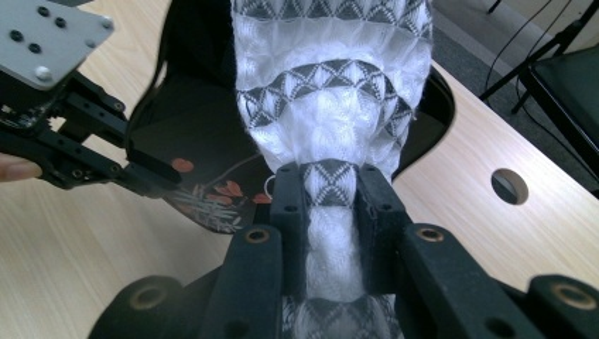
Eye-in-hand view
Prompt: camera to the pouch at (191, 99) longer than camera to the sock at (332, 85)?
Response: yes

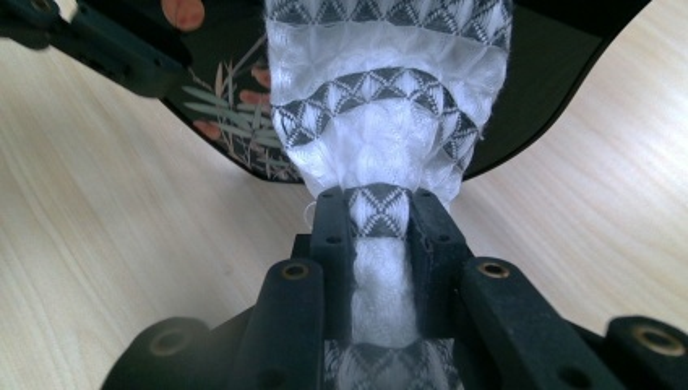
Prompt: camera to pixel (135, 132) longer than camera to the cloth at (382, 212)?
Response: yes

